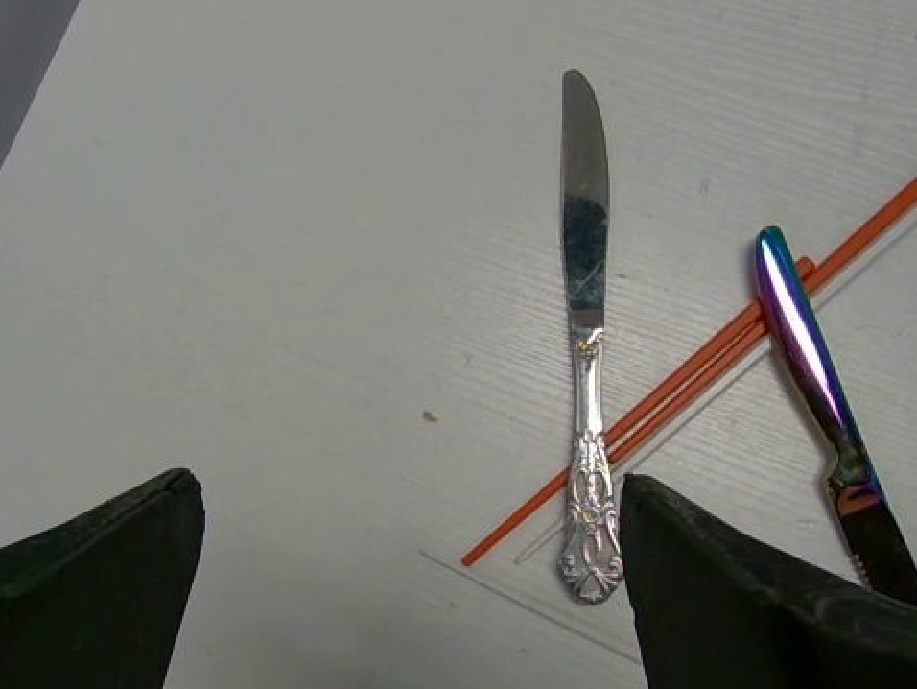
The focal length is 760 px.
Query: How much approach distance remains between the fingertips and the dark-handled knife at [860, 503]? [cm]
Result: Still 7.2 cm.
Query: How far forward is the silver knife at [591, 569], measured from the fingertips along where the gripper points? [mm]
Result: Roughly 59 mm.
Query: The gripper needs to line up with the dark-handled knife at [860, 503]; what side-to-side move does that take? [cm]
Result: 16.9 cm to the right to line up with the dark-handled knife at [860, 503].
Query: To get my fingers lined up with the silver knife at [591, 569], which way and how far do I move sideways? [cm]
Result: Looks like 6.8 cm to the right.
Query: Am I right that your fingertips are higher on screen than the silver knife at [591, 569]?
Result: Yes.
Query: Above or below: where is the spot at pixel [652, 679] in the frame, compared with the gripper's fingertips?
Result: In the frame, the spot at pixel [652, 679] is below the gripper's fingertips.
